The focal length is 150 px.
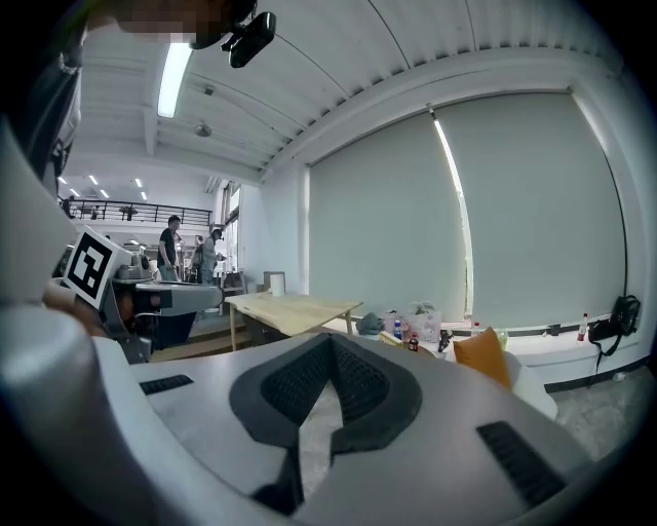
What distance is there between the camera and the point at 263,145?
6.624ft

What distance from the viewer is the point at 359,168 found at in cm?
161.6

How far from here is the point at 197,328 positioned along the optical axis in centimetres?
172.1

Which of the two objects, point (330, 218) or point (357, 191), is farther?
point (330, 218)

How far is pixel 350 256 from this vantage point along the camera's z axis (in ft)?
5.660

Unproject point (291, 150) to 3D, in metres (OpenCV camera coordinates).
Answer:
(-0.609, -1.594, 1.989)

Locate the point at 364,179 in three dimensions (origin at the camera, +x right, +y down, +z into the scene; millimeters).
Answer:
(358, -869, 1581)

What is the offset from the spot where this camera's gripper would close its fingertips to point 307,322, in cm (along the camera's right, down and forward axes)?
(-14.4, 33.3, 79.1)

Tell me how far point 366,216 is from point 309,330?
124.5 cm

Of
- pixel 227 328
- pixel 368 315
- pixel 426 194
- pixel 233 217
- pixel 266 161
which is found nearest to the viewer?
pixel 426 194

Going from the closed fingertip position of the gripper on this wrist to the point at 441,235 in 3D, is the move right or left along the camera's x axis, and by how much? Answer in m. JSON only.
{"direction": "right", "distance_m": 0.930}

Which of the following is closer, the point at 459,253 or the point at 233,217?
the point at 459,253

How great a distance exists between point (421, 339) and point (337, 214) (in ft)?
5.140

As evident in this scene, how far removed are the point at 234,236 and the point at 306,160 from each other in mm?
4162

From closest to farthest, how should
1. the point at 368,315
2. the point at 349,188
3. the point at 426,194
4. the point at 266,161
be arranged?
the point at 426,194 → the point at 368,315 → the point at 349,188 → the point at 266,161

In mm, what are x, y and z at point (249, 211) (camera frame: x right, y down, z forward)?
(-1833, -1054, 3150)

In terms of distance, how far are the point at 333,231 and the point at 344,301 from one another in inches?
34.24

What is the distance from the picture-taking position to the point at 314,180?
2075mm

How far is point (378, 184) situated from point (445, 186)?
647 mm

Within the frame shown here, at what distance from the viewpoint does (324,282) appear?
1968mm

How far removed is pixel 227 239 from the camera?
5.504m

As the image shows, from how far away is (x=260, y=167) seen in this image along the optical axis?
2626 millimetres

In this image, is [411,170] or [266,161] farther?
[266,161]

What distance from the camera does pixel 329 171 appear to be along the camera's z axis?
6.251 ft

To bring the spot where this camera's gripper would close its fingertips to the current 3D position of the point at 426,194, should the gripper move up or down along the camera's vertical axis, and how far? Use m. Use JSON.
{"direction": "up", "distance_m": 0.619}

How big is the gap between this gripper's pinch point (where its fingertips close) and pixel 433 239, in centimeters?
141.0

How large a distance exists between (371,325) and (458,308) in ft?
2.622
